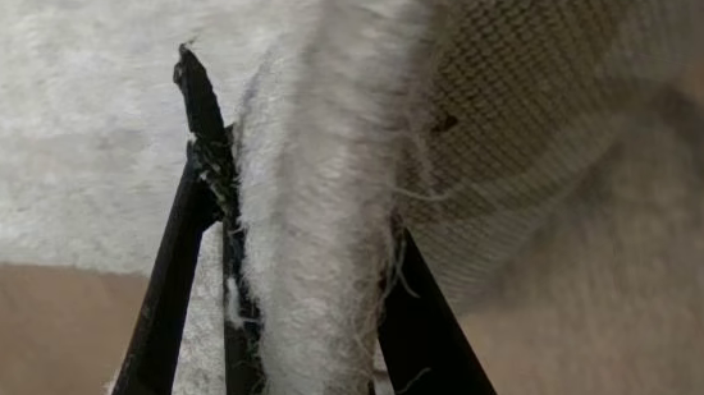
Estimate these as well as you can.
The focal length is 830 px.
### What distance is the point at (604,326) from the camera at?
Approximately 17 in

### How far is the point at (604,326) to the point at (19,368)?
Approximately 21 in

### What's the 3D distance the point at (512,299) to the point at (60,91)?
Approximately 11 in

